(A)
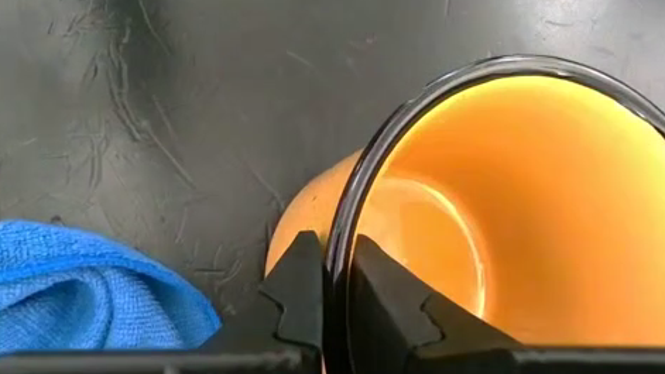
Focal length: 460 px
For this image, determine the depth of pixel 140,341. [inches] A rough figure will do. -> 6 in
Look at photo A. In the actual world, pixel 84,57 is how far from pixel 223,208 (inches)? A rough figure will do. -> 3 in
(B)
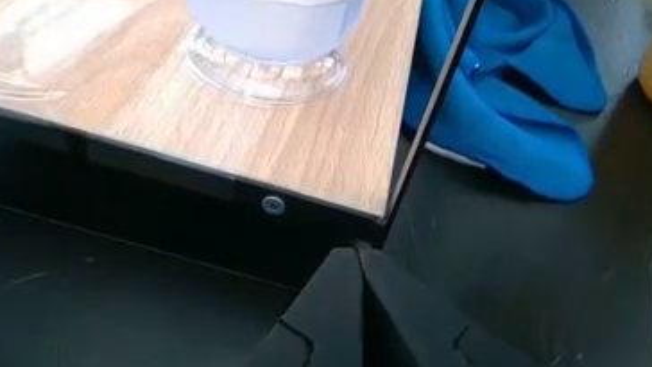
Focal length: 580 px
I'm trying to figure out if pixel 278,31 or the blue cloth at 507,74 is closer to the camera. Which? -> pixel 278,31
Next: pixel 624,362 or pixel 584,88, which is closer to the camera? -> pixel 624,362
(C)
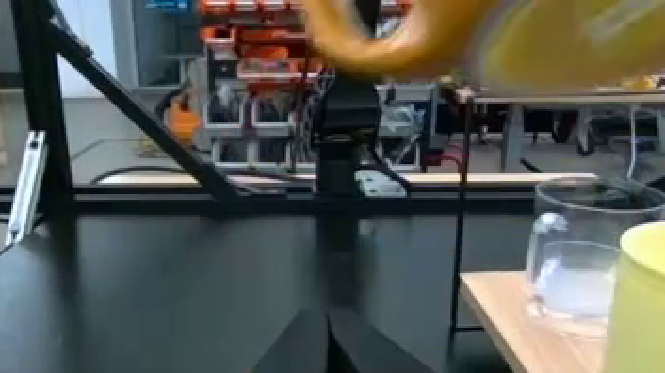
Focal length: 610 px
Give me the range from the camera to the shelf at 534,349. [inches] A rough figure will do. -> 15 in
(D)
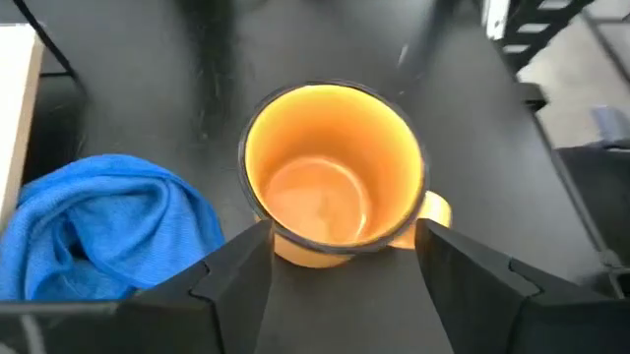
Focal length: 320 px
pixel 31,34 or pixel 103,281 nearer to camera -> pixel 103,281
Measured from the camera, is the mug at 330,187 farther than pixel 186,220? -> yes
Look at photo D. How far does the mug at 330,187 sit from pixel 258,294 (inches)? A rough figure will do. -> 7 in
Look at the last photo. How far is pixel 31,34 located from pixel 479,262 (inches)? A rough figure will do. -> 13 in
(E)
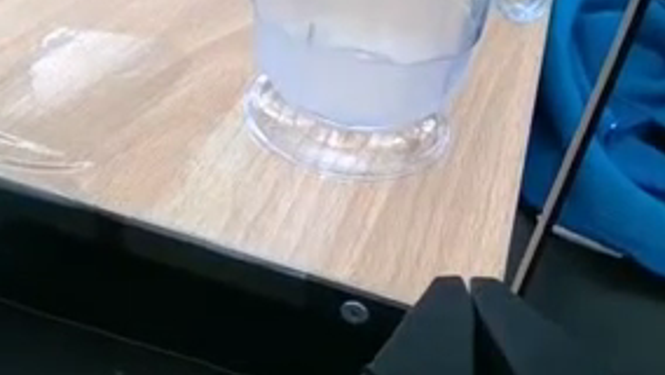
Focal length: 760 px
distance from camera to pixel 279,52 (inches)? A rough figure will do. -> 8 in
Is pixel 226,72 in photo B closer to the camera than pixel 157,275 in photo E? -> yes
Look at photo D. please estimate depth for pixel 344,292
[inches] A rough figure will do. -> 10 in
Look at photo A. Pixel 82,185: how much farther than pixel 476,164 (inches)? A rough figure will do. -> 1 in
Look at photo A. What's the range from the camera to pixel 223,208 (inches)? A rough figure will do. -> 7 in
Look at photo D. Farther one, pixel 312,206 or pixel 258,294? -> pixel 312,206
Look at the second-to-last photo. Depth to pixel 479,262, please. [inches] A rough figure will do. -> 3 in
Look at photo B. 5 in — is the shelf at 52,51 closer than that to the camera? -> no
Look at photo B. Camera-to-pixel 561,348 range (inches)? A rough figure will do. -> 8 in
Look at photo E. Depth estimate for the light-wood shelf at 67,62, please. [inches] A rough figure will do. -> 10 in
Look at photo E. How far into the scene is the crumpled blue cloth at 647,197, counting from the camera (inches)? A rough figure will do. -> 11 in
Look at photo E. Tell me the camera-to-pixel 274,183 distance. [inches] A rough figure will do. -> 8 in
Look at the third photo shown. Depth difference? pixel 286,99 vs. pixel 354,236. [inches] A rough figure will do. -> 72 in
